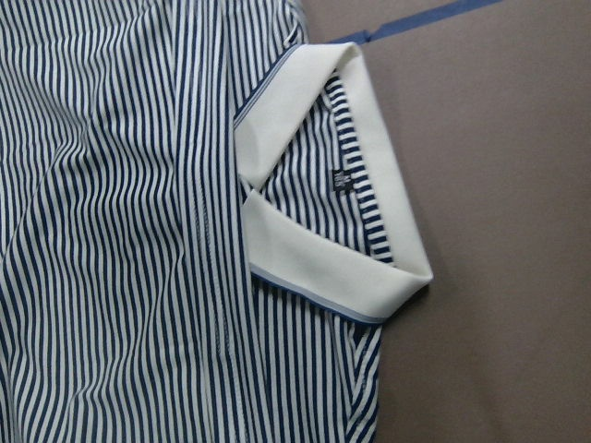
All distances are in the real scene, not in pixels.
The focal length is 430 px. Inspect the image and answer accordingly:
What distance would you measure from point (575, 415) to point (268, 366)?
0.174 metres

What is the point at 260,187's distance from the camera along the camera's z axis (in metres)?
0.291

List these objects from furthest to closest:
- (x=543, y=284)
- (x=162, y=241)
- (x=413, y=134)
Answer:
(x=162, y=241) → (x=413, y=134) → (x=543, y=284)

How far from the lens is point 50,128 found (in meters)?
0.338

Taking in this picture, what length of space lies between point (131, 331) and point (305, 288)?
12.5 cm

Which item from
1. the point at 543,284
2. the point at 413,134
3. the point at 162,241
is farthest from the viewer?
the point at 162,241

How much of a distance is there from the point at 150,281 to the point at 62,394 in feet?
0.319

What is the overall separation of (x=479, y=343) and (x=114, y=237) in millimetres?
251

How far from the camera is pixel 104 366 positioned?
0.291m

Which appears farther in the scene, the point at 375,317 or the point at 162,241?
the point at 162,241

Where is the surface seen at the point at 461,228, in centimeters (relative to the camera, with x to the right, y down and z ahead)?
(10.0, 0.5, 26.1)

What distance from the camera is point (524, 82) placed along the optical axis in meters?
0.268

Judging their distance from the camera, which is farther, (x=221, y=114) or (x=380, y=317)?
(x=221, y=114)

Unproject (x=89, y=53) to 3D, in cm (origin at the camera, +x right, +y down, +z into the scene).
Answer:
(-16.3, -13.1, 33.5)

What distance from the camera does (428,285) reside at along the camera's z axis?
0.851 feet

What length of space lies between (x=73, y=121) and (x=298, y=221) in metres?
0.195

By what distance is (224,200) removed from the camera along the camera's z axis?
0.282 metres

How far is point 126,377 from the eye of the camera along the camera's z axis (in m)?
0.279

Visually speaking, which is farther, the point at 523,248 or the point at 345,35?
the point at 345,35

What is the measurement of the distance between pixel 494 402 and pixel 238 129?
23.3cm

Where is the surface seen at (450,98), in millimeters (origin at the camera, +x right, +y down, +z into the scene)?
(99, -79, 276)

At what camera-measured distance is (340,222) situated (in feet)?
0.896

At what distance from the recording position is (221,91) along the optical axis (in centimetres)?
29.6
